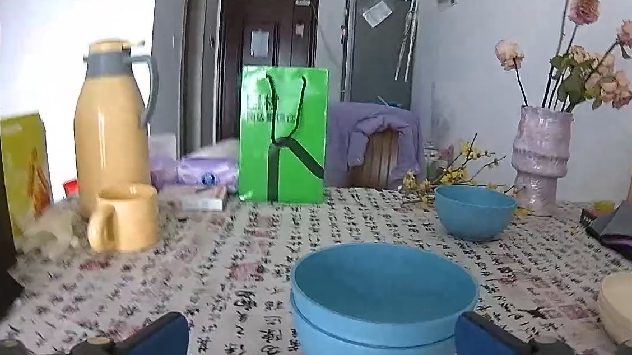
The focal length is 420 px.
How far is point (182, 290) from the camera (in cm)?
45.2
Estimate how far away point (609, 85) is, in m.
0.661
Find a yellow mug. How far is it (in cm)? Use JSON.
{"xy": [124, 220], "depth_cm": 52.6}
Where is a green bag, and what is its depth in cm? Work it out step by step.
Pixel: (283, 101)
Edge pixels: (240, 133), (325, 136)
Span in pixels = sqrt((325 - 240)^2 + (136 - 133)^2) = 85 px
True span: about 16.5 cm
Distance = focal length * true span / span in pixels = 420 * 16.5 / 85 = 81.5 cm
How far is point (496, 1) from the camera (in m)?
1.672
